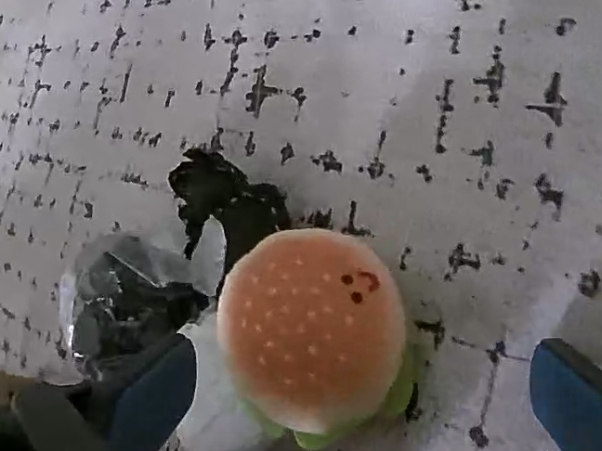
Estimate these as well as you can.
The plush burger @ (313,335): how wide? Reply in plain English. The breadth of the plush burger @ (313,335) is about 4.7 centimeters.
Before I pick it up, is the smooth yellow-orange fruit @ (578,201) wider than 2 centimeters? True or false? I don't see the smooth yellow-orange fruit anywhere in the frame.
